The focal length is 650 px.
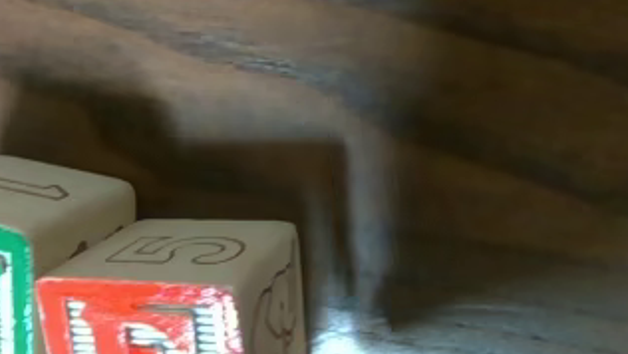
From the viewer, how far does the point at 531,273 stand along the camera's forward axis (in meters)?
0.102

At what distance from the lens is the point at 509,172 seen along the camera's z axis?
3.93 inches

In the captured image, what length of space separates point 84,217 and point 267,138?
1.24 inches

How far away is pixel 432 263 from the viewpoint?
0.346 feet

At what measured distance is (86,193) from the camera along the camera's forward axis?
104 mm

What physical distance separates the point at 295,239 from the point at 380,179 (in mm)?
17

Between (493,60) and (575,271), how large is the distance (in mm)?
35

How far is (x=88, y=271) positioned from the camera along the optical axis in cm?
9.0

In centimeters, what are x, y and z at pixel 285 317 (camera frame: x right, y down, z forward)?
(-0.5, 2.2, 10.2)

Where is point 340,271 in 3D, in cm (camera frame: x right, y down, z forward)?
(0.5, 1.6, 10.9)

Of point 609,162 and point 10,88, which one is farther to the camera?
point 10,88

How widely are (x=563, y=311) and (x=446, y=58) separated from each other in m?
0.044

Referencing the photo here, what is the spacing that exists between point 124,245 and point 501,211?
0.195ft

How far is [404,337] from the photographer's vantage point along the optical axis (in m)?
0.109

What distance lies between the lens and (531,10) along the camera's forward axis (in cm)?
9.5

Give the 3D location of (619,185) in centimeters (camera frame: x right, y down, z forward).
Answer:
(4.6, 0.1, 9.6)

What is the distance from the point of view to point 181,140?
111 mm

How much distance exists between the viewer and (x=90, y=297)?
0.284 ft

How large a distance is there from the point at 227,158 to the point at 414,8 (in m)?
0.038
